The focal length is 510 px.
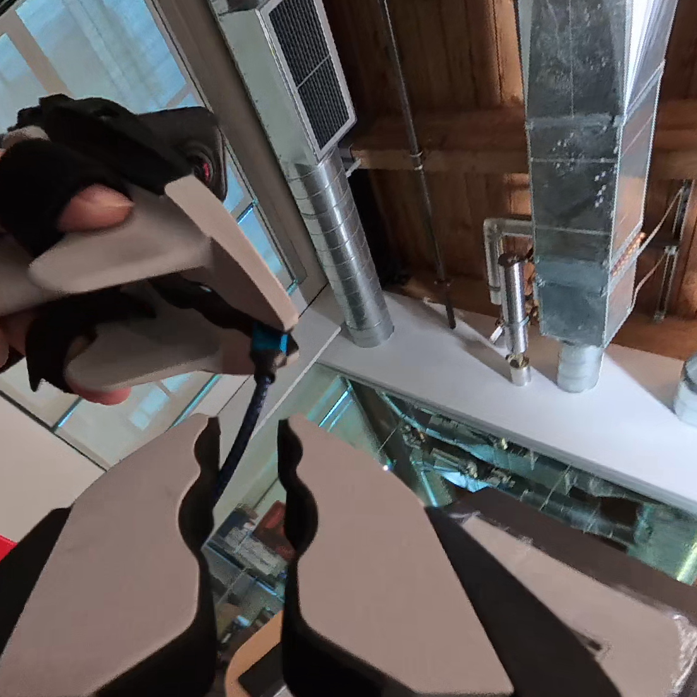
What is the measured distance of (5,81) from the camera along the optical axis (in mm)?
2391

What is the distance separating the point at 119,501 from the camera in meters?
0.086

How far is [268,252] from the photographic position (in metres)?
3.879

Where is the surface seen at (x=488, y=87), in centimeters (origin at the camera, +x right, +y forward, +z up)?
(61.2, 300.4, 120.8)

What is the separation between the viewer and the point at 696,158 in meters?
2.399

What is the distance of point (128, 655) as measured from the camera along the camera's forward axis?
0.186 feet

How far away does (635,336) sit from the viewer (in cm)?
333.4

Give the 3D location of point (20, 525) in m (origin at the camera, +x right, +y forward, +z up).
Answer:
(-2.048, 2.678, -1.100)

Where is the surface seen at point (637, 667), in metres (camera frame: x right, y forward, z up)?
(0.227, 0.417, -0.263)

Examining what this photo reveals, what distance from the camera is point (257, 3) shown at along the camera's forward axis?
232.7cm

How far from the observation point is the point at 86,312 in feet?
0.564

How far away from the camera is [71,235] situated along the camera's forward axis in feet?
0.476

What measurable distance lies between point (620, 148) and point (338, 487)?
2231 millimetres
